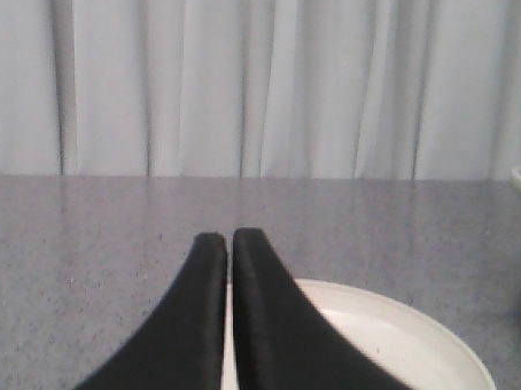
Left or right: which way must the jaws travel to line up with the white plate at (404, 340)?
right
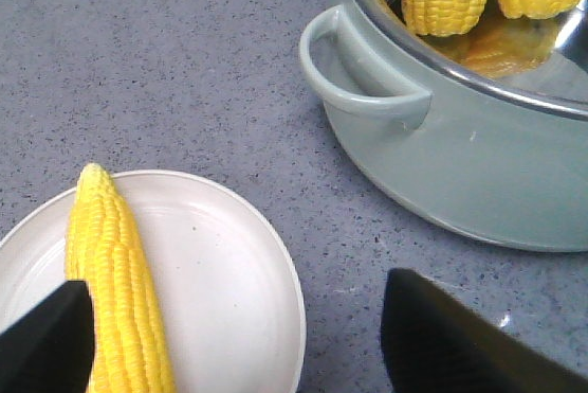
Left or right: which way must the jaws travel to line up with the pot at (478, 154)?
right
